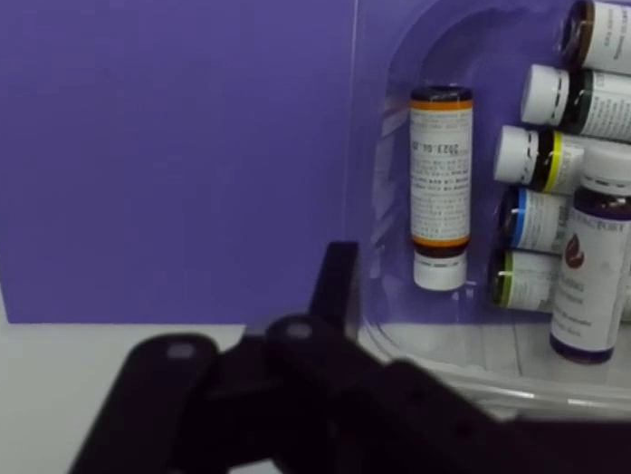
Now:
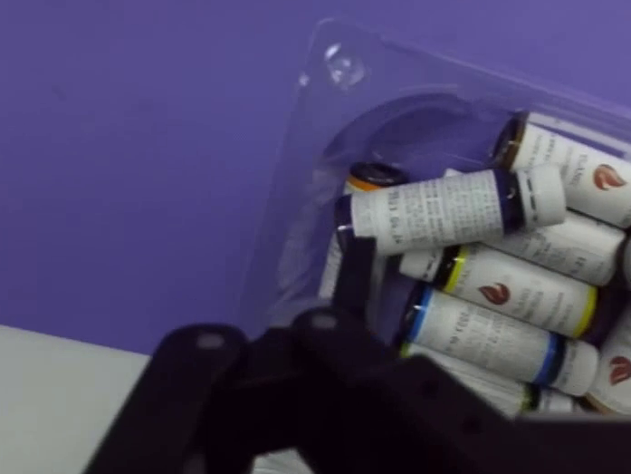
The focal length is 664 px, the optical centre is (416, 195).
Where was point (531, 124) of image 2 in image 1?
[600, 1]
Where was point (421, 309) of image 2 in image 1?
[519, 212]
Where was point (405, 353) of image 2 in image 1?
[508, 263]
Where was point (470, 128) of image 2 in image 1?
[531, 25]
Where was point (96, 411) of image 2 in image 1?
hidden
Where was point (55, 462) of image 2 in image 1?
hidden
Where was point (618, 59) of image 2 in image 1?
out of view
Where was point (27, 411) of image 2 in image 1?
hidden
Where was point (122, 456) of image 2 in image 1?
on the gripper
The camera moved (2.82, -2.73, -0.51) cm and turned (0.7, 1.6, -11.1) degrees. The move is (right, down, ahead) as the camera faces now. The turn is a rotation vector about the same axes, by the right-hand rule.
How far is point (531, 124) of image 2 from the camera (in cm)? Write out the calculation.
In image 1: (600, 1)
Lens distortion: small
Corrected for the turn = (600, 1) rotated by (-0.7, -1.6, 11.1) degrees = (612, 48)
Shift in x = 612 - 531 = 81 px
Pixels from centre = 612 - 416 = 196 px
Depth = (focal length × move right - pixels from centre × move ahead) / shift = (664 × 2.82 - 196 × (-0.51)) / 81 = (1872.48 - (-99.96)) / 81 = 1972.44 / 81 = 24.4 cm
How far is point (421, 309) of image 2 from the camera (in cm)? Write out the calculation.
In image 1: (519, 212)
Lens distortion: small
Corrected for the turn = (519, 212) rotated by (-0.7, -1.6, 11.1) degrees = (494, 238)
Shift in x = 494 - 421 = 73 px
Pixels from centre = 494 - 416 = 78 px
Depth = (focal length × move right - pixels from centre × move ahead) / shift = (664 × 2.82 - 78 × (-0.51)) / 73 = (1872.48 - (-39.78)) / 73 = 1912.26 / 73 = 26.2 cm
